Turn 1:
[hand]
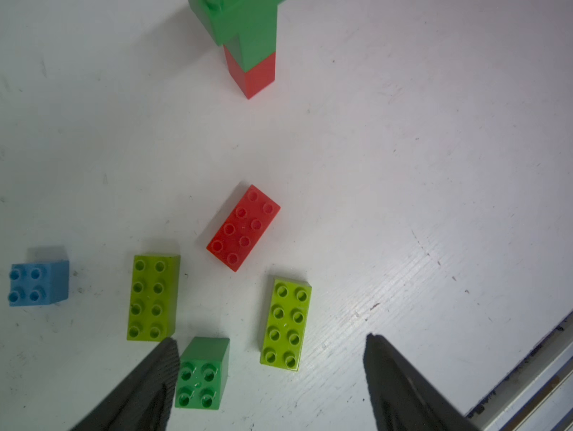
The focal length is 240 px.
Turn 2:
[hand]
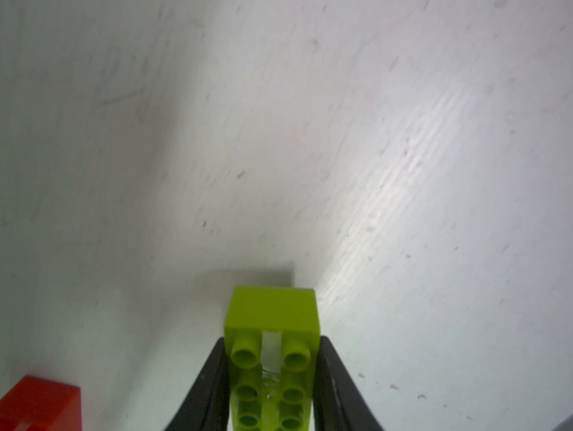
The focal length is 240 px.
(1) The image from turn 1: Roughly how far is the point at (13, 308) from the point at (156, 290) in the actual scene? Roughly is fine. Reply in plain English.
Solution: About 14 cm.
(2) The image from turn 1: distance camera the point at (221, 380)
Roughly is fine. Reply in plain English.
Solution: I'd estimate 18 cm.
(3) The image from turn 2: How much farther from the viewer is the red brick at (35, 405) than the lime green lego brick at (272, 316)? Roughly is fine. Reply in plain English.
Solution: Close to 4 cm.
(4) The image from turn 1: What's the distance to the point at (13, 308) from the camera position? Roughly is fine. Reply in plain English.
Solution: Roughly 20 cm.
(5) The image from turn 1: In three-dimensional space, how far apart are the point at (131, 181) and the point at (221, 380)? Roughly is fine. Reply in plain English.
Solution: The distance is about 18 cm.
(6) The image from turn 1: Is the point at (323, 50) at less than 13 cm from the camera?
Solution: No
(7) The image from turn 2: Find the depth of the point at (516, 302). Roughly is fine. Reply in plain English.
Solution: Close to 11 cm.
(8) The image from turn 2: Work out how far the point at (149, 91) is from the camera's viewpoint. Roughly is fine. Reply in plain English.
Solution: Around 8 cm.
